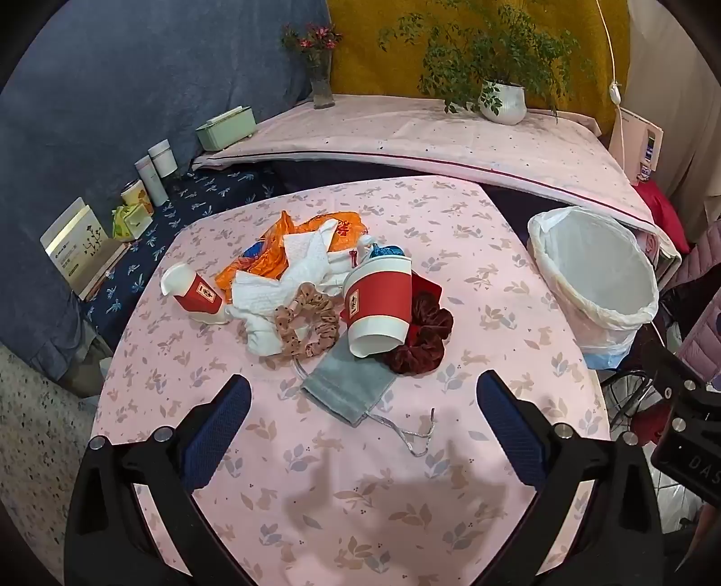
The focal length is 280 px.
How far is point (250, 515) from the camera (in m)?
0.179
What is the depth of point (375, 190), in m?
0.496
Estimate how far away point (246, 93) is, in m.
0.855
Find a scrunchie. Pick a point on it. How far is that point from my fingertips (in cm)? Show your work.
Where the fingertips would meet: at (360, 364), depth: about 13.1 cm
Scrunchie: at (422, 353), depth: about 24.9 cm
Forward = object depth - fingertip depth = 24.9 - 13.1 = 11.8 cm
Right of the fingertips: about 5.6 cm
Down from the fingertips: about 2.2 cm
Straight-line distance = sqrt(forward^2 + right^2 + down^2) = sqrt(11.8^2 + 5.6^2 + 2.2^2) = 13.2 cm
